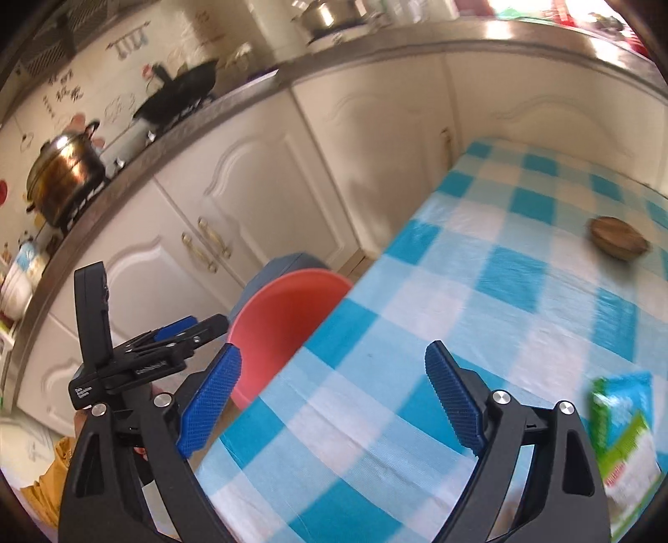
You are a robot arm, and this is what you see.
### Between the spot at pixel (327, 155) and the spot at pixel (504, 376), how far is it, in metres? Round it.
Roughly 0.71 metres in a straight line.

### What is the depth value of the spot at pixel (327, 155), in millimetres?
I'd say 689 millimetres.

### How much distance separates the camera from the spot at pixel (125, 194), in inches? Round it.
The spot at pixel (125, 194) sits about 15 inches away.

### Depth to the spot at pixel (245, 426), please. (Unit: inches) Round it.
I'd estimate 7 inches.

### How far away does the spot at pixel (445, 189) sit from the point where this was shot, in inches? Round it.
11 inches or so.

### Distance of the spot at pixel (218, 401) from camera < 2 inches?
no

